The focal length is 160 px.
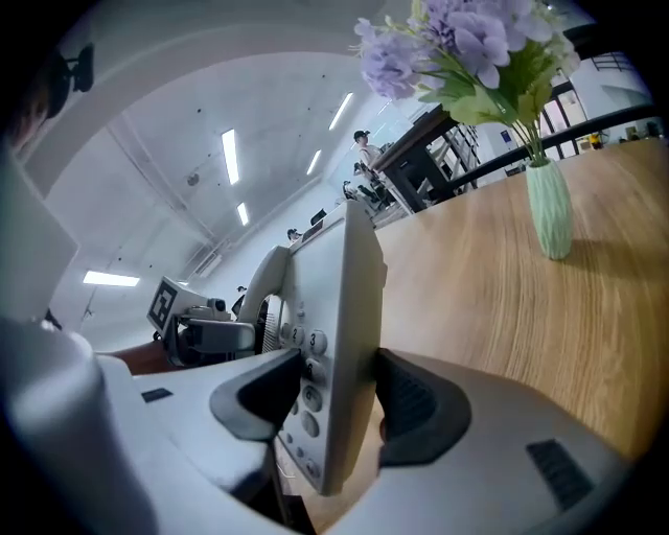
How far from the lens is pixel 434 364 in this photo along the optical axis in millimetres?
62

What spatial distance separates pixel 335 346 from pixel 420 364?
43 mm

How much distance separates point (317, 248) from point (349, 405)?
0.10 meters

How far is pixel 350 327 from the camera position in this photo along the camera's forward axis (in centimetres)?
8.0

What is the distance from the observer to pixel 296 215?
5.26 m

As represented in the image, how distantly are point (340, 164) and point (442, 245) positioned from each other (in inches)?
234.08

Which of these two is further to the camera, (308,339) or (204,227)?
(204,227)

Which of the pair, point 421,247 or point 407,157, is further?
point 407,157

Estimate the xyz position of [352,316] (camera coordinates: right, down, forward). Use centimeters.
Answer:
(0.8, 2.4, 8.1)

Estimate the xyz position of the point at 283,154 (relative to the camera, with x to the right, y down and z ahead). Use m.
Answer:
(-1.495, -3.296, 3.721)

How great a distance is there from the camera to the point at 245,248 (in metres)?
4.72

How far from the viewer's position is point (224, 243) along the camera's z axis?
14.550ft

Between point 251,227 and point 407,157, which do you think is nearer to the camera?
point 407,157

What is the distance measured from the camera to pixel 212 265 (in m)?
4.29

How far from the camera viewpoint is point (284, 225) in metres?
5.13

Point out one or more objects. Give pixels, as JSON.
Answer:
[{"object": "vase", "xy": [550, 209]}]

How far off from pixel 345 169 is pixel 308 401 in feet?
20.01

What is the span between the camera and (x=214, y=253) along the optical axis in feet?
13.94
